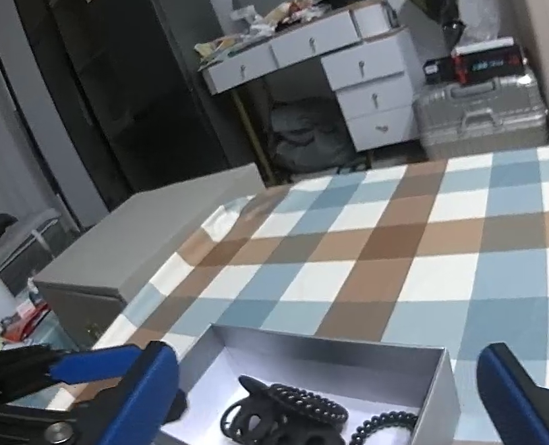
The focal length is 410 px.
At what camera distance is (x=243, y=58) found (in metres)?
1.778

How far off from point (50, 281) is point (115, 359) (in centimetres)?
56.5

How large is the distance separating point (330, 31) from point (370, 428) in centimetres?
160.6

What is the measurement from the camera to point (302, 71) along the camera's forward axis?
6.881 ft

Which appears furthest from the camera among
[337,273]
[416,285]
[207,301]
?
[207,301]

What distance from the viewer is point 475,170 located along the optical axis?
46.9 cm

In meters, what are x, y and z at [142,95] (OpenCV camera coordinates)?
(-0.753, -0.706, 2.126)

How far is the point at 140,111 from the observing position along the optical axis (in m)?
2.201

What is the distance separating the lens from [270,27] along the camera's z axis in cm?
171.3

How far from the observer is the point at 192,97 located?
1.975 metres

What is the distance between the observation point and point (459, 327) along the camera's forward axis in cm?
27.0

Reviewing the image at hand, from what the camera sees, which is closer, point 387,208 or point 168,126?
point 387,208

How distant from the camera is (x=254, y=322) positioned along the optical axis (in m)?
0.392

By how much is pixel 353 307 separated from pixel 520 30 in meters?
1.716

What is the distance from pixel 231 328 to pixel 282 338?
0.150ft

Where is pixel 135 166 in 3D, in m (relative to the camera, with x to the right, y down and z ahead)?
(-0.914, -0.366, 2.536)

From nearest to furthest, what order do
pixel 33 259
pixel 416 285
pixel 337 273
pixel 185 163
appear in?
pixel 416 285, pixel 337 273, pixel 33 259, pixel 185 163

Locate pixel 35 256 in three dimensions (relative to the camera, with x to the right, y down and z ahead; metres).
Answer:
(-1.051, 0.137, 1.549)

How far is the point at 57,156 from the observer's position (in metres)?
2.807

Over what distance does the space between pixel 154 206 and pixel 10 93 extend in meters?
2.836

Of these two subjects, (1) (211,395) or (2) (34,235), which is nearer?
(1) (211,395)

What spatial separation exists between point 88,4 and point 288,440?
2.468 meters

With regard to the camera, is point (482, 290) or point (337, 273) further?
point (337, 273)
